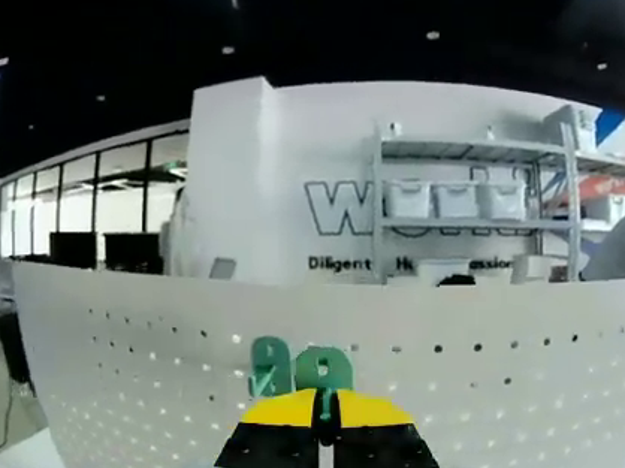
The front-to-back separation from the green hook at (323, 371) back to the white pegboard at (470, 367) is 0.05 meters.
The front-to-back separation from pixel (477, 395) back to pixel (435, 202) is 1.85 meters.
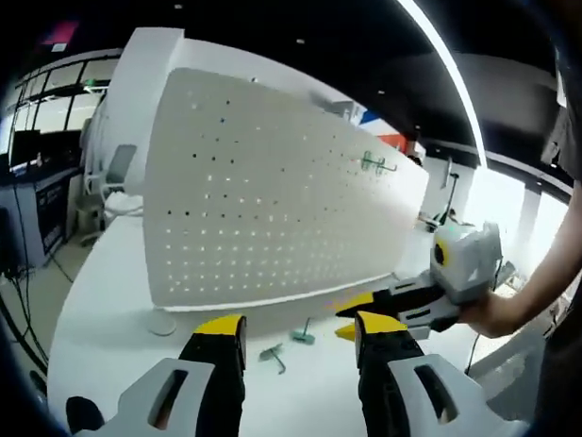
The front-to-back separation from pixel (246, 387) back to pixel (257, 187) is 0.10 meters.
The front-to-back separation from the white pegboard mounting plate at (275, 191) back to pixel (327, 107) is 2.66 meters.
